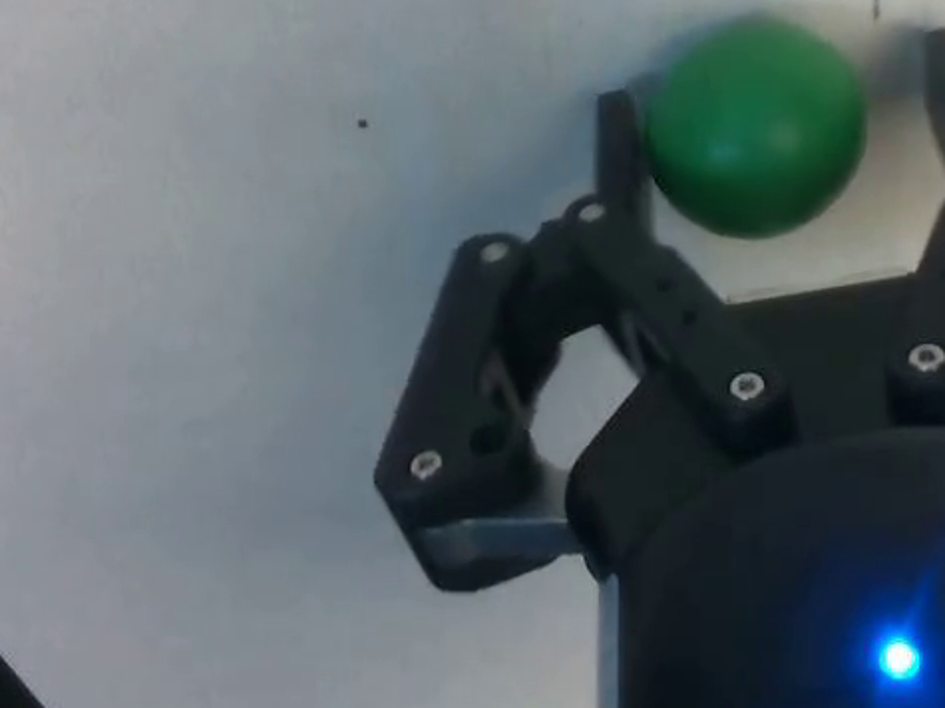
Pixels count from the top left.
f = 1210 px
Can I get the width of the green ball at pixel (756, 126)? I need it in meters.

about 0.044 metres

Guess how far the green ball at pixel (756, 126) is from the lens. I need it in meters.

about 0.224 metres

